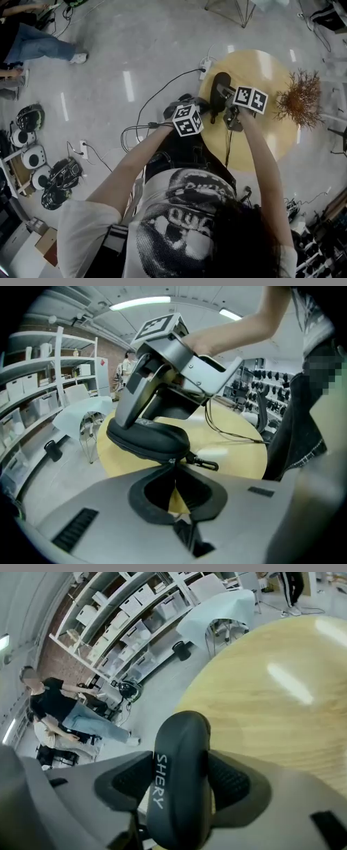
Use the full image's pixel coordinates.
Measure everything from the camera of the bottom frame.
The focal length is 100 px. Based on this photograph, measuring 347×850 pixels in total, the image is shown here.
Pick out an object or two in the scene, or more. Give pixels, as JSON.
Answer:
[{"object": "table", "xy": [291, 718]}, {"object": "glasses case", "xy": [179, 753]}]

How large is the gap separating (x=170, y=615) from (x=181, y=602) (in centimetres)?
25.0

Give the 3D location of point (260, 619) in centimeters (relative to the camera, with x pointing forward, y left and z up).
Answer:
(93.6, -133.8, 137.2)

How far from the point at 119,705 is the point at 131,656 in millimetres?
1229

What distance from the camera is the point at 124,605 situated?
0.943 metres

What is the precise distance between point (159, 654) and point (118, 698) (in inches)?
53.71

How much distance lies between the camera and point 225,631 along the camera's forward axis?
121.1cm

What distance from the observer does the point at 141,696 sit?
1868 mm

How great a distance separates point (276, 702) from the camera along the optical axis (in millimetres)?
101

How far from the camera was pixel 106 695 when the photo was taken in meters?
2.096

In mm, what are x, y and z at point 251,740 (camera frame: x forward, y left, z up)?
(109, -93, -38)

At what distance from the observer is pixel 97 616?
960 millimetres

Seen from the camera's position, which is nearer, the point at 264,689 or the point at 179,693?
the point at 264,689

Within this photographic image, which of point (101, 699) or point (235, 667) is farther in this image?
point (101, 699)

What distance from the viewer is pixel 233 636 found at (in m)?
1.108

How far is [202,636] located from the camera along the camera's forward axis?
0.600m

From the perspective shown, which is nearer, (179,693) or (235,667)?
(235,667)

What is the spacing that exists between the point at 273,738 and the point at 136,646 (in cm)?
177.3
